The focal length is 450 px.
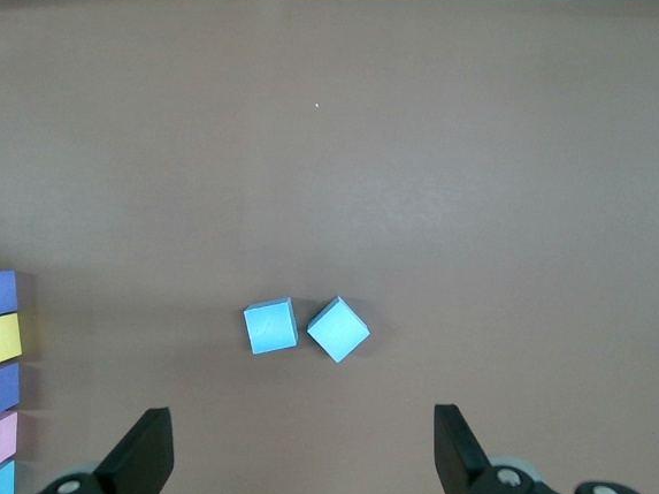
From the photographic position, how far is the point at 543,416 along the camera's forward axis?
0.649m

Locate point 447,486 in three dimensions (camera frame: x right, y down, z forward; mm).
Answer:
(36, 72, 132)

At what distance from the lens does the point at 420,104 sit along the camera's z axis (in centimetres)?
64.3

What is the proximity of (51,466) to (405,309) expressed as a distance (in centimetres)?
57.8

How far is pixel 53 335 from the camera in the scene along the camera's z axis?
656 millimetres

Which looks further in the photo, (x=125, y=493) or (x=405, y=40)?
(x=405, y=40)

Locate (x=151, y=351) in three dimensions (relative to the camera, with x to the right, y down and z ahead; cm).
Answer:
(-26.3, 15.5, 65.4)

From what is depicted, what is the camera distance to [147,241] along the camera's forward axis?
0.651m

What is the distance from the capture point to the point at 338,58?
25.30 inches

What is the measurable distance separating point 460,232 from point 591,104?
0.265 m

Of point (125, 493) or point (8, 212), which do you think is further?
point (8, 212)

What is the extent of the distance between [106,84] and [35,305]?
34.2 cm

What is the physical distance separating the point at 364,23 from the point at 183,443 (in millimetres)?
670

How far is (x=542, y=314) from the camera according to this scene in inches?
25.45

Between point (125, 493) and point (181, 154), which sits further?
point (181, 154)

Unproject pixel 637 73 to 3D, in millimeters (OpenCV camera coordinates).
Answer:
(446, -252, 638)

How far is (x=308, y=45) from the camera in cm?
64.3

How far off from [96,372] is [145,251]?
7.69 inches

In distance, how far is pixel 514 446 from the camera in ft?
2.134

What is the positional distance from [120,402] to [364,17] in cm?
66.7

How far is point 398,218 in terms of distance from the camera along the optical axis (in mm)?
647
